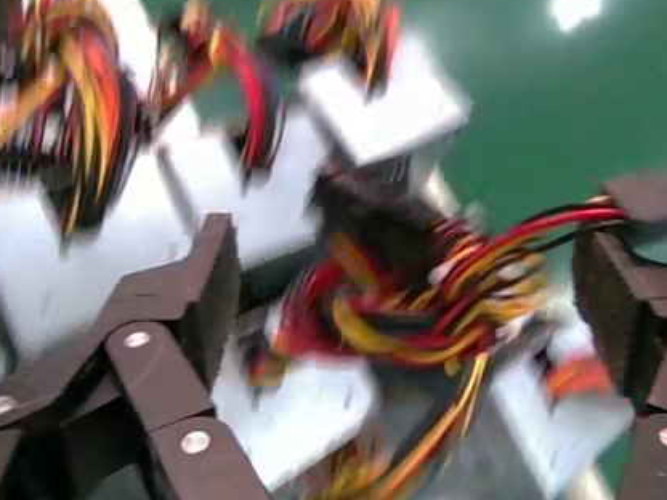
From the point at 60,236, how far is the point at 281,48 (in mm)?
158

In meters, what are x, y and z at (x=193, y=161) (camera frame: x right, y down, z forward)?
(-0.063, -0.040, 0.316)

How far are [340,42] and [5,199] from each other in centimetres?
18.9

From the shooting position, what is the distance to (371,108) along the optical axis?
354mm

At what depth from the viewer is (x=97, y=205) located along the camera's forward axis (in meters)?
0.286

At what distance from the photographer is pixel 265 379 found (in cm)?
31.5

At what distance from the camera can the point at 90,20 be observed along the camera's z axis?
30.9 centimetres

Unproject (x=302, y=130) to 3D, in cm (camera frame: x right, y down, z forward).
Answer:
(-1.5, -5.8, 34.0)

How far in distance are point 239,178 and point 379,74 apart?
99 mm

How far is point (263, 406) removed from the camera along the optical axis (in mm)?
312

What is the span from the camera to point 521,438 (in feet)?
1.101

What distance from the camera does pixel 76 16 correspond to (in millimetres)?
306

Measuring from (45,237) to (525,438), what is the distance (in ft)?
0.767

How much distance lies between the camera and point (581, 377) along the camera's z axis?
0.353m
